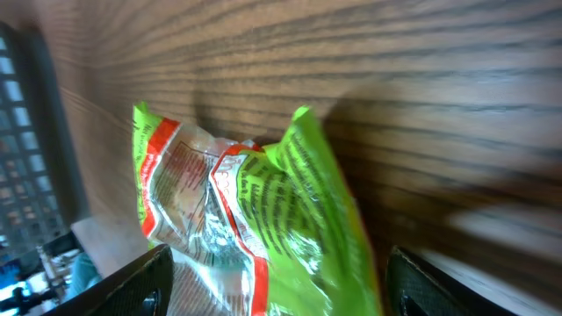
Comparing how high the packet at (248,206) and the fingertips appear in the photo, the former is higher.
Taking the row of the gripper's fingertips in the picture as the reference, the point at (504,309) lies below it.
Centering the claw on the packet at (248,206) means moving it 1 centimeter to the left and 1 centimeter up.
